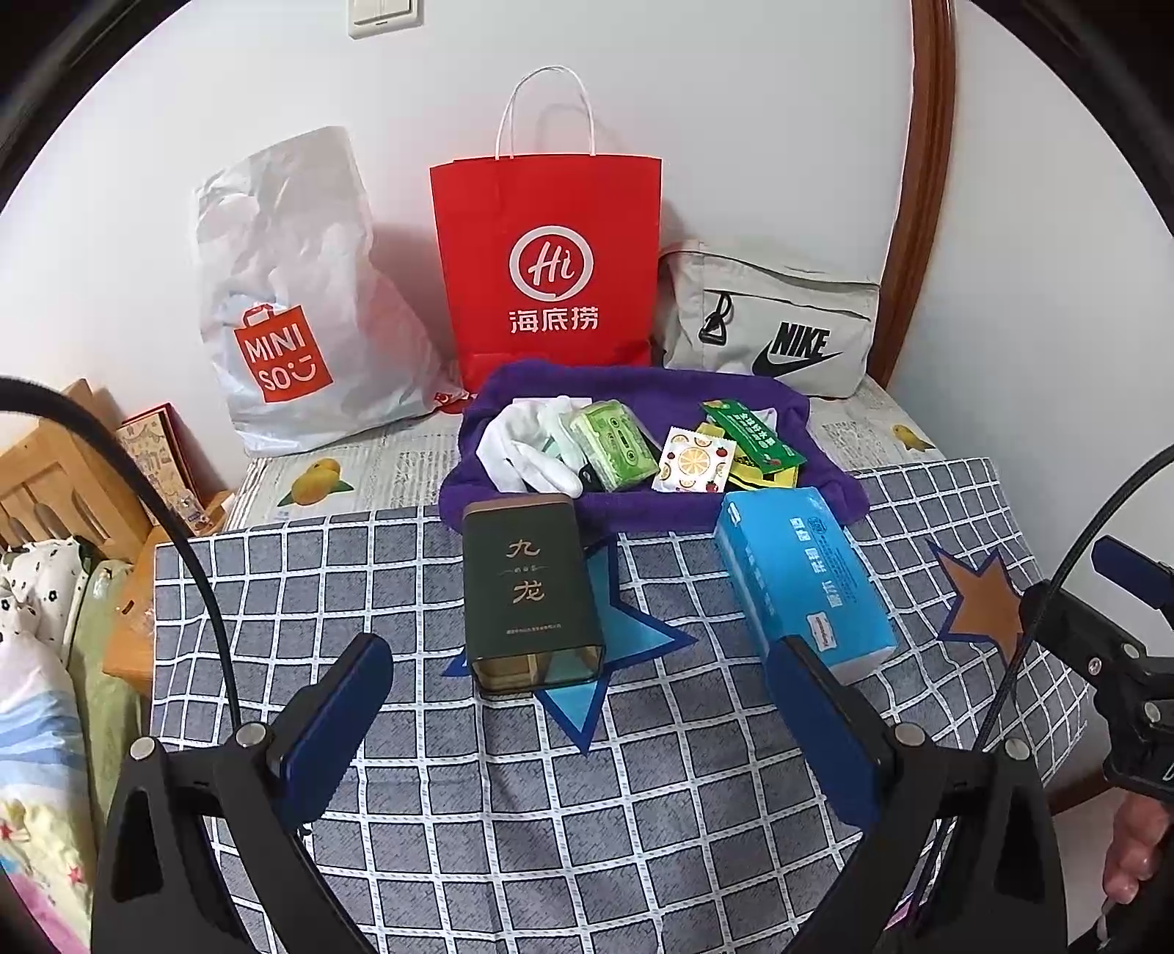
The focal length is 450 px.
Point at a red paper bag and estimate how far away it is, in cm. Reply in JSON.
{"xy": [547, 265], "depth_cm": 41.6}
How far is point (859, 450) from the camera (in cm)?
47.8
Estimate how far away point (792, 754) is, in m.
0.25
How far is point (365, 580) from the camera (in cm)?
33.2
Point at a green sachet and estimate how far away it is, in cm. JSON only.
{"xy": [748, 434], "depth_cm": 42.5}
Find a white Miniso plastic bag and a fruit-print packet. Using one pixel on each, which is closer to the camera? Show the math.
White Miniso plastic bag: at (294, 309), depth ≈ 31.1 cm
Fruit-print packet: at (693, 459), depth ≈ 39.8 cm
Compare the depths: 31.1 < 39.8
Closer to the camera: white Miniso plastic bag
